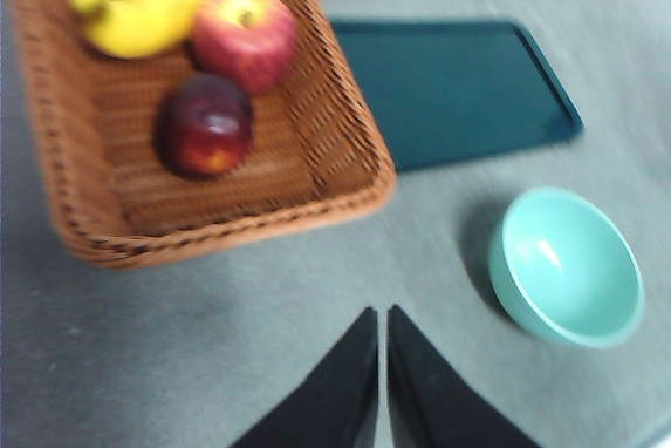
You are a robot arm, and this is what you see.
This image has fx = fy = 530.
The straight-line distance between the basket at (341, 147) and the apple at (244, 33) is 98 mm.
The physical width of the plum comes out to 52 mm.
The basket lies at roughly 377 mm from the camera.
